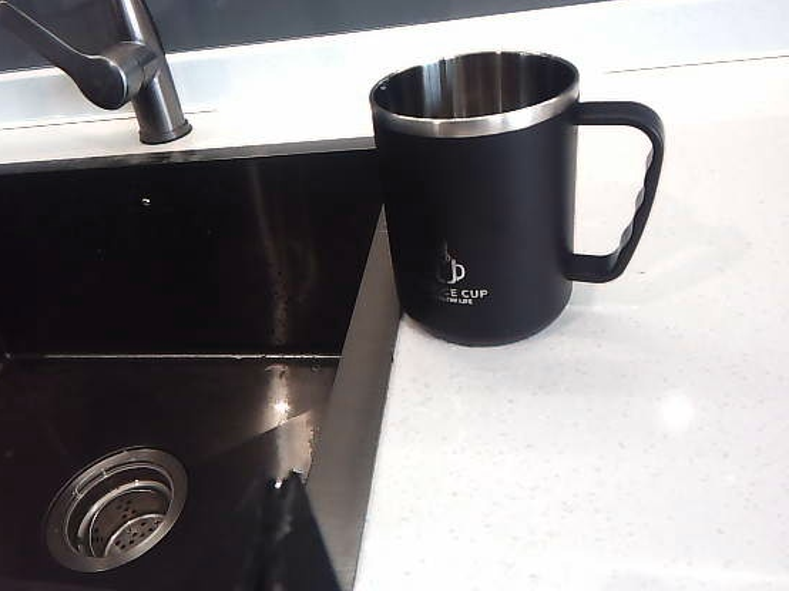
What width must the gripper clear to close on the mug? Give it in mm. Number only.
110
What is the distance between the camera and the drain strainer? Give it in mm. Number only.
453
